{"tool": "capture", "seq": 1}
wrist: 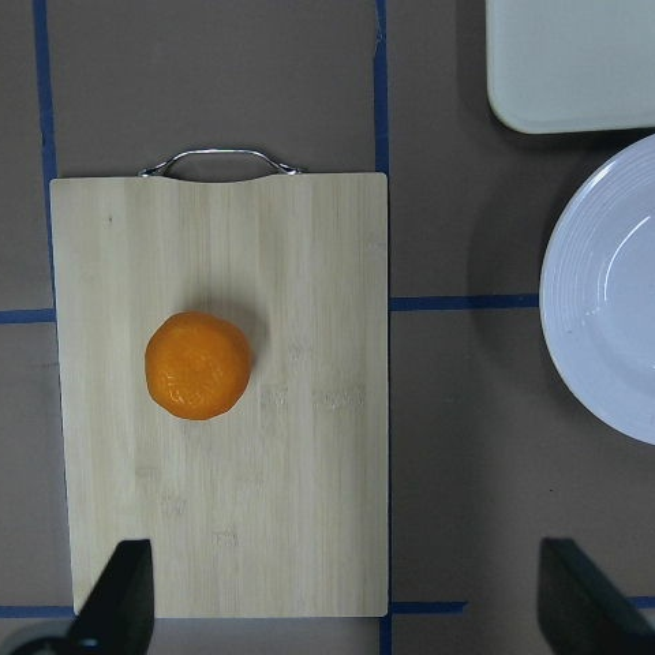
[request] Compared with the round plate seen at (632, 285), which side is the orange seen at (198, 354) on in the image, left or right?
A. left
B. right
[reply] A
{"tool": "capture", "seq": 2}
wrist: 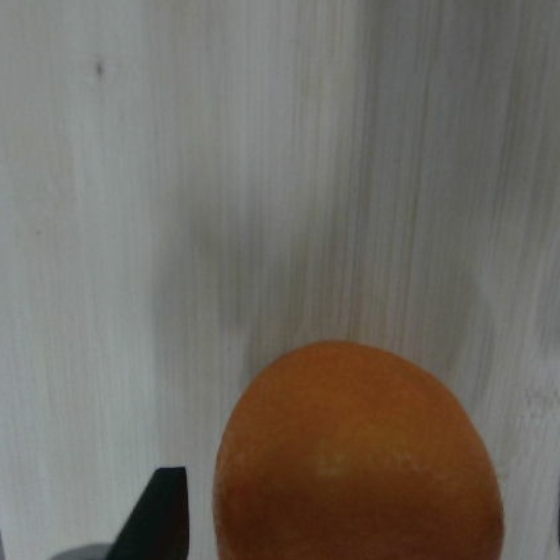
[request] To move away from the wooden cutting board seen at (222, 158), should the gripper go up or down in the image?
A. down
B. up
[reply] A
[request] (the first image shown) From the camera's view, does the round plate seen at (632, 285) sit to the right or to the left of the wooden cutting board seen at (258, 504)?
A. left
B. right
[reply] B
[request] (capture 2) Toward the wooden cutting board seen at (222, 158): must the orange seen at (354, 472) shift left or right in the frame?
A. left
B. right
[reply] A
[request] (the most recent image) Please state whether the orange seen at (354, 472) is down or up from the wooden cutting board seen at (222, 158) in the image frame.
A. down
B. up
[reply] A
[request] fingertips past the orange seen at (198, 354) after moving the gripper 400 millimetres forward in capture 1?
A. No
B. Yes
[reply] B
